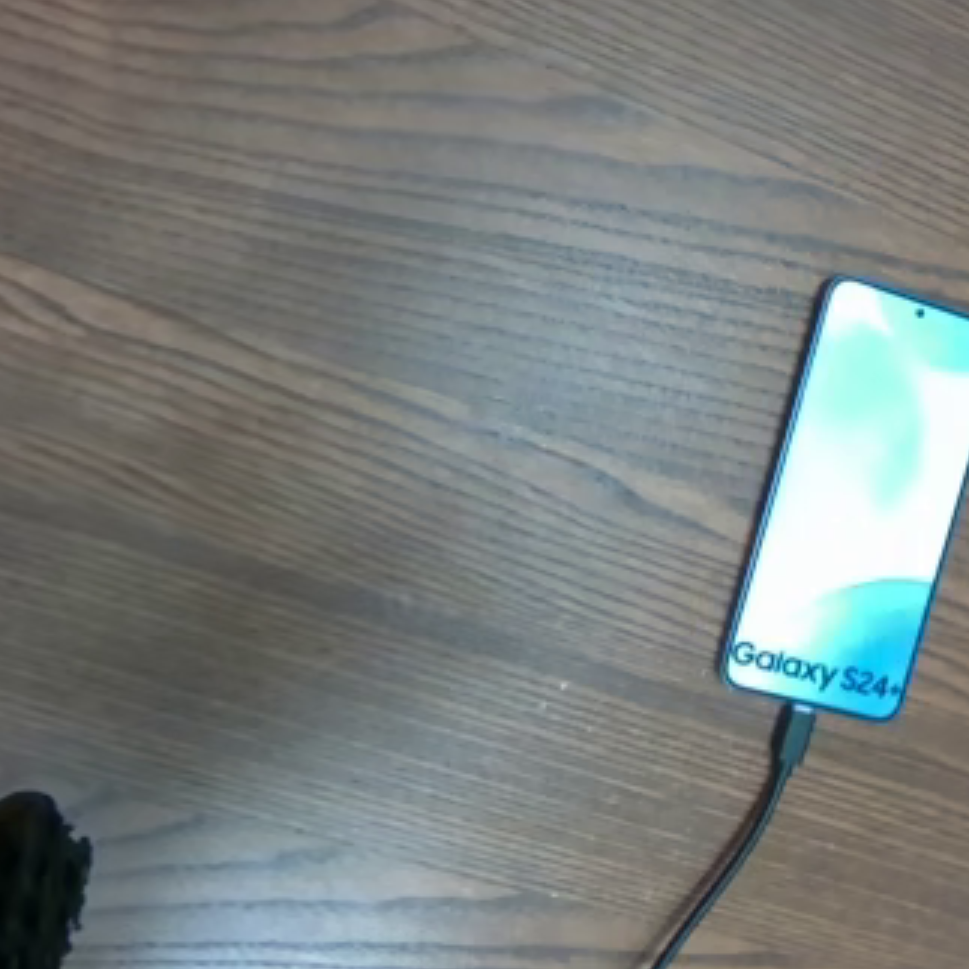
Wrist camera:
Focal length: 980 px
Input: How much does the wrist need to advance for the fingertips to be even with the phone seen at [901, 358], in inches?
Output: 10.9
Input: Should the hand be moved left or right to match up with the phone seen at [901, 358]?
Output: right
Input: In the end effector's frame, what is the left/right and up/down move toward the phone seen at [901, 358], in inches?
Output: right: 5.2, down: 1.5
